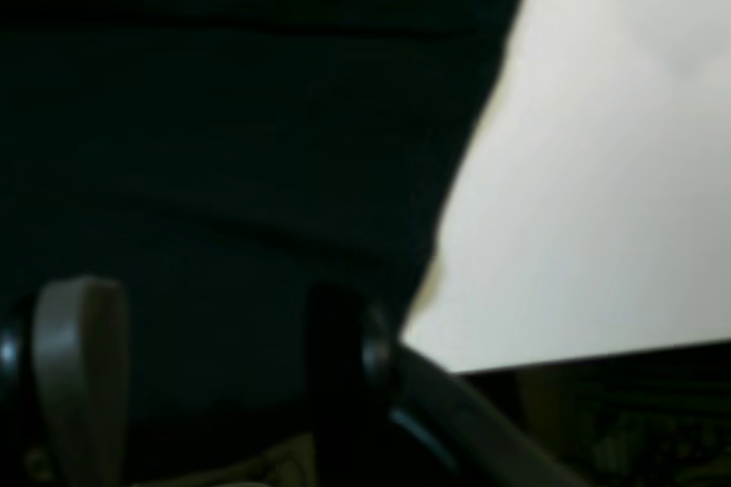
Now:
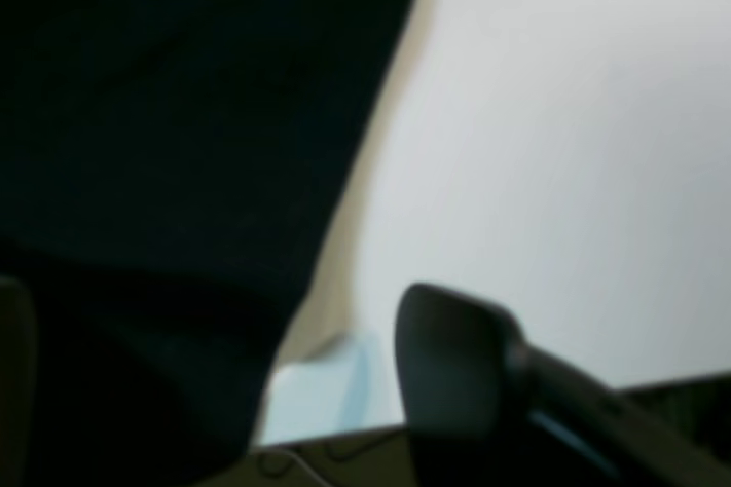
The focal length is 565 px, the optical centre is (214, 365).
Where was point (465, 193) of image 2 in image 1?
[518, 205]
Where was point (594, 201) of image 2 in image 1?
[600, 216]
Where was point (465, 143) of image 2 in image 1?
[517, 171]
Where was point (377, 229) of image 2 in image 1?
[462, 226]
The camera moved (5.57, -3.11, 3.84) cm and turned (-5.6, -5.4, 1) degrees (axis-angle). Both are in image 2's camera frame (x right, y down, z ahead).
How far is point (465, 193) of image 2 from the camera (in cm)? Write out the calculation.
Same point in image 1: (518, 205)
Lens distortion: small
Corrected for the turn = (518, 205) rotated by (5.6, 5.4, -1) degrees = (599, 125)
Disparity in x = 599 − 465 = 134 px
Pixels from centre = 599 − 214 = 385 px
Depth = (focal length × move right − pixels from centre × move ahead) ÷ disparity = (565 × 5.57 − 385 × 3.84) ÷ 134 = (3147.05 − 1478.4) ÷ 134 = 1668.65 ÷ 134 = 12.5 cm
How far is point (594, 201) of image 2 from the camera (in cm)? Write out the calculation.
Same point in image 1: (600, 216)
Lens distortion: small
Corrected for the turn = (600, 216) rotated by (5.6, 5.4, -1) degrees = (695, 133)
Disparity in x = 695 − 594 = 101 px
Pixels from centre = 695 − 214 = 481 px
Depth = (focal length × move right − pixels from centre × move ahead) ÷ disparity = (565 × 5.57 − 481 × 3.84) ÷ 101 = (3147.05 − 1847.04) ÷ 101 = 1300.01 ÷ 101 = 12.9 cm
